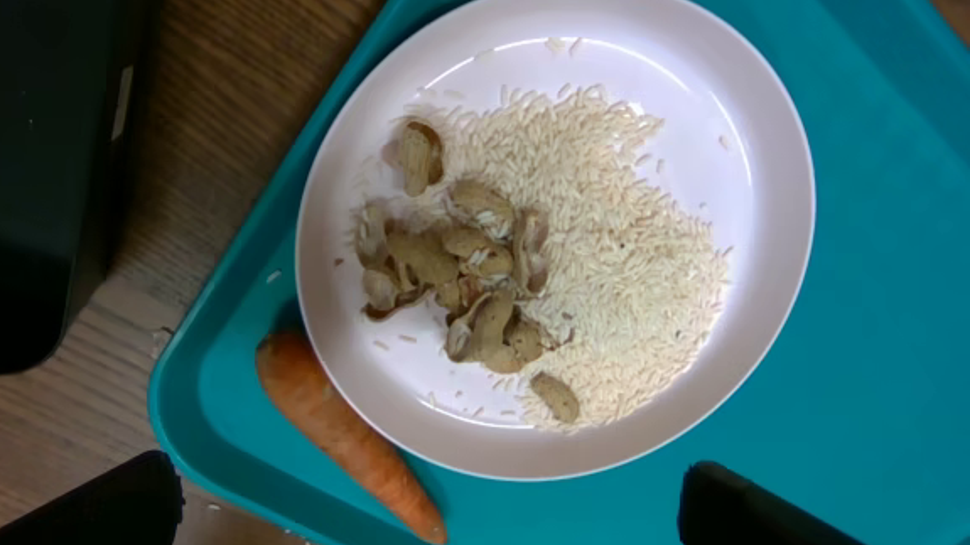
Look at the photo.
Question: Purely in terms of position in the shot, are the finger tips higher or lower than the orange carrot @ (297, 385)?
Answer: lower

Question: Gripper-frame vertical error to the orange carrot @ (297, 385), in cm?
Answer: down: 4.7

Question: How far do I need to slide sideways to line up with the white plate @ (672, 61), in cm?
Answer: right: 8.2

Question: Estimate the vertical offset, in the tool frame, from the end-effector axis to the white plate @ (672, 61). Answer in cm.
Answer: up: 6.0

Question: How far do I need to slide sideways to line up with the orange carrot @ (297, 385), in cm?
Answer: left: 4.8

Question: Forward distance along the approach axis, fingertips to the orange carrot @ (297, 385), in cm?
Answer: 9.2

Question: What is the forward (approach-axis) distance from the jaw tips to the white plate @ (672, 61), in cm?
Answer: 13.0

